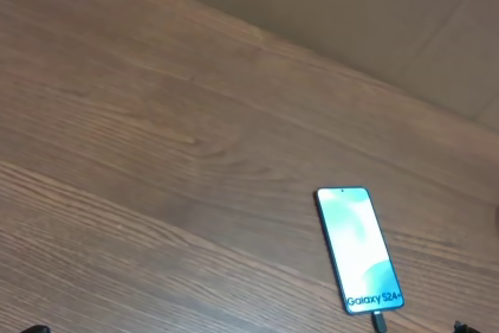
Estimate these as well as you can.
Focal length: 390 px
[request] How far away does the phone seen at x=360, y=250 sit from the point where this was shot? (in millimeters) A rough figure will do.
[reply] 457 mm
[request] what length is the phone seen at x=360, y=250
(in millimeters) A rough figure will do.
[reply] 153 mm
